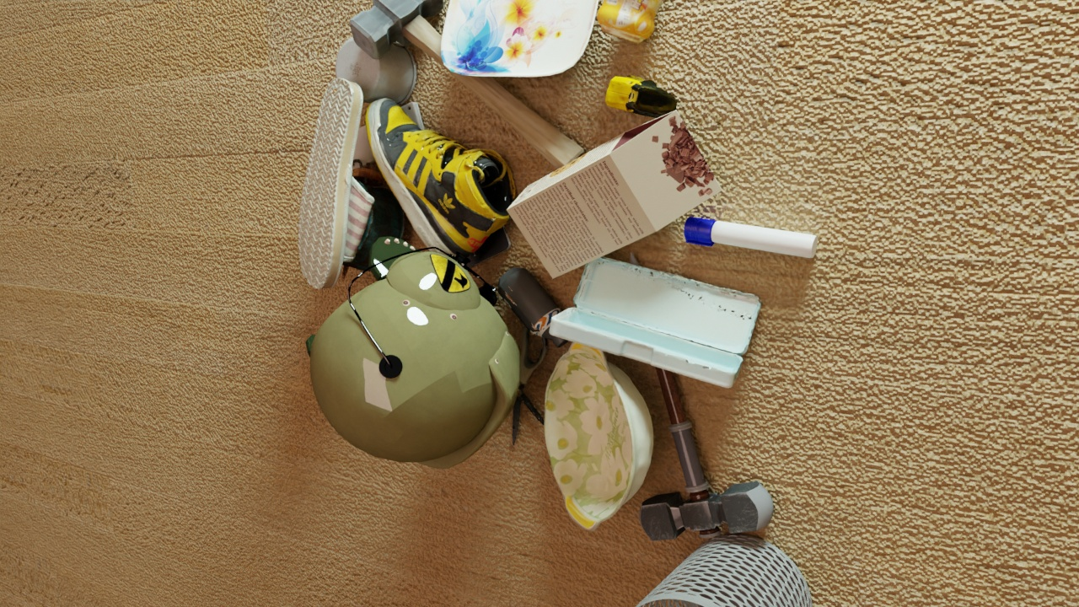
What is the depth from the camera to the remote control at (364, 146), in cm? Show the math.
Edge pixels: (352, 163), (421, 112)
Actual size across the line of sight ≈ 11.6 cm
Size in pixels = √((421 - 352)² + (163 - 112)²) = 86 px
Focal length ≈ 770 px
Distance = focal length · actual size / size in pixels = 770 · 11.6 / 86 = 103.9 cm
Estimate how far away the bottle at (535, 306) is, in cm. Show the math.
Edge pixels: (505, 271), (564, 343)
Actual size across the line of sight ≈ 11.3 cm
Size in pixels = √((564 - 505)² + (343 - 271)²) = 93 px
Distance = focal length · actual size / size in pixels = 770 · 11.3 / 93 = 93.6 cm
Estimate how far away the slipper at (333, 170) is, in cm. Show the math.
Edge pixels: (358, 85), (317, 288)
Actual size across the line of sight ≈ 26.3 cm
Size in pixels = √((358 - 317)² + (288 - 85)²) = 207 px
Distance = focal length · actual size / size in pixels = 770 · 26.3 / 207 = 97.8 cm
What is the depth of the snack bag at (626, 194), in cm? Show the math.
Edge pixels: (528, 243), (699, 148)
Actual size across the line of sight ≈ 21.0 cm
Size in pixels = √((699 - 528)² + (243 - 148)²) = 196 px
Distance = focal length · actual size / size in pixels = 770 · 21.0 / 196 = 82.5 cm
